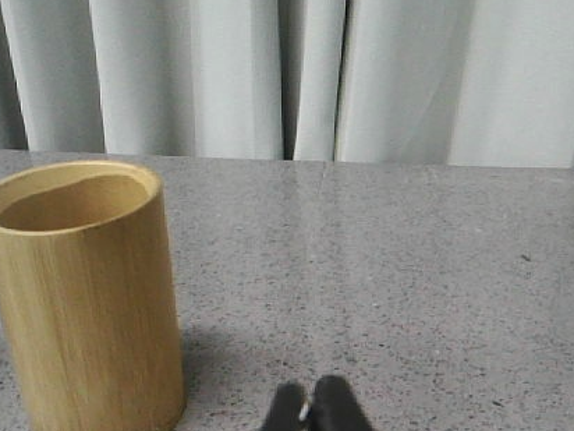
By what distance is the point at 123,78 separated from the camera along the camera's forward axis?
0.70 metres

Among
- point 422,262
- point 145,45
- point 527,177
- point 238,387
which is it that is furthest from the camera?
point 145,45

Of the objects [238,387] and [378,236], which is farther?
[378,236]

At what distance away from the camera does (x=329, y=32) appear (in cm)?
64.8

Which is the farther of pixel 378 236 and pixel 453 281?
pixel 378 236

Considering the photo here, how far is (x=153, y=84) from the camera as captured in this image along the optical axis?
71.2cm

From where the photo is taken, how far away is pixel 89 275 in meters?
0.29

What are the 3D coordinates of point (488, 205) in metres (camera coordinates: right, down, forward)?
(0.176, -0.008, 0.598)

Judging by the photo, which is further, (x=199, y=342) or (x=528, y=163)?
(x=528, y=163)

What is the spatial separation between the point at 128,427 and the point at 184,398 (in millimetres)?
43

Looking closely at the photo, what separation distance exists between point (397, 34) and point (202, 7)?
186mm

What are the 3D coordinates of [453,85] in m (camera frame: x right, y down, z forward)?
(0.166, -0.129, 0.686)

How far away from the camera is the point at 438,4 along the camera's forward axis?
25.37 inches

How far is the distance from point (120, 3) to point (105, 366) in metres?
0.45

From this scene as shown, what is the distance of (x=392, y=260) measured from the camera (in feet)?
1.69

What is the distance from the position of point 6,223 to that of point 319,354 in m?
0.19

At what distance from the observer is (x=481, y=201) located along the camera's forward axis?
607mm

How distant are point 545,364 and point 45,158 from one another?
20.78 inches

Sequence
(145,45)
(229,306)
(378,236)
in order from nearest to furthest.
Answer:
1. (229,306)
2. (378,236)
3. (145,45)

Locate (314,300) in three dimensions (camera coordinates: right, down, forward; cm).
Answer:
(1.9, 5.8, 46.5)

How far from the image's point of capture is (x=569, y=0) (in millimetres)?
613

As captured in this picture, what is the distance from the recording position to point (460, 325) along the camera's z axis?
0.44 meters

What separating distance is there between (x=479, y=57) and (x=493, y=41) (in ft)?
0.07
